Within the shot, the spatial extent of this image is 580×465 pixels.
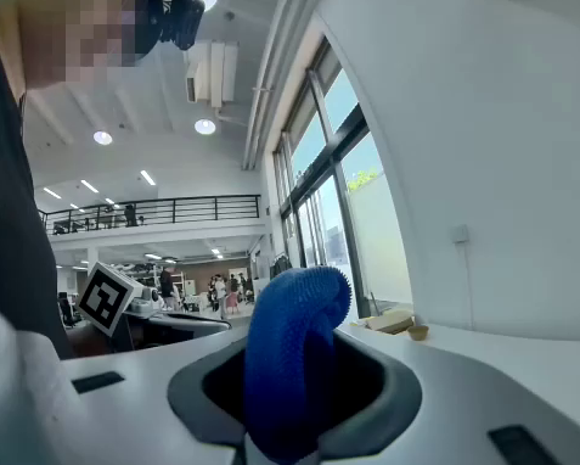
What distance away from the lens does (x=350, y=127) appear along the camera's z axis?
1800 mm

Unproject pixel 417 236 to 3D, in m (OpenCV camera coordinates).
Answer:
(0.783, 0.026, 0.989)

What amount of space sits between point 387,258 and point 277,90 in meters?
3.802

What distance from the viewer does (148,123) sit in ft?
14.965

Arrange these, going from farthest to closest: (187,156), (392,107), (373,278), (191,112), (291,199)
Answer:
(187,156) > (191,112) > (291,199) > (373,278) > (392,107)

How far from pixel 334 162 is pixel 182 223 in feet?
14.841

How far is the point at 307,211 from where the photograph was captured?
322.7cm

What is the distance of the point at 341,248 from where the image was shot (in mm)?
2356

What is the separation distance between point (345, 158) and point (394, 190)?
124.1 centimetres

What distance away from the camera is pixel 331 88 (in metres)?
2.373

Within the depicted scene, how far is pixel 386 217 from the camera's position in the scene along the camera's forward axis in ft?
5.398

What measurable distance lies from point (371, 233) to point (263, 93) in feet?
12.050

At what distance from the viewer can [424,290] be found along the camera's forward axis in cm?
93.5

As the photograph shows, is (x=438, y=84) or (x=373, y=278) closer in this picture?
(x=438, y=84)

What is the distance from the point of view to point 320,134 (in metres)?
2.935

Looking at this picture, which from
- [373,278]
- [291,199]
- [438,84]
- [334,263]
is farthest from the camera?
[291,199]

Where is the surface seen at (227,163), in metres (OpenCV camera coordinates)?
(-2.019, -2.225, 5.638)

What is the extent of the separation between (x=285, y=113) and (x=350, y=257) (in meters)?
3.555

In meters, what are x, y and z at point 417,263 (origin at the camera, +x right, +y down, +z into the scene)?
(0.785, 0.192, 0.983)

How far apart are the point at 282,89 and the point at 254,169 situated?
3056 mm

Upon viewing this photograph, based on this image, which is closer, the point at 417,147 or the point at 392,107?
the point at 417,147

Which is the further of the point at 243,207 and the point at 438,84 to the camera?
the point at 243,207

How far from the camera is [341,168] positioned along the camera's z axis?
2.266 m
